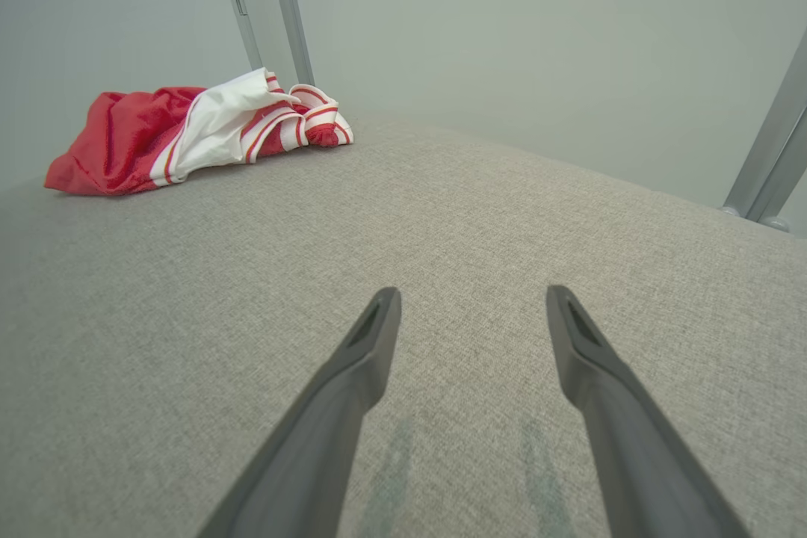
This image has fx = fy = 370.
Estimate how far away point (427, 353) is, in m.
0.158
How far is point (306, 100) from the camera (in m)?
0.319
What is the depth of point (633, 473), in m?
0.061
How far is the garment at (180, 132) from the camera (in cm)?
29.0
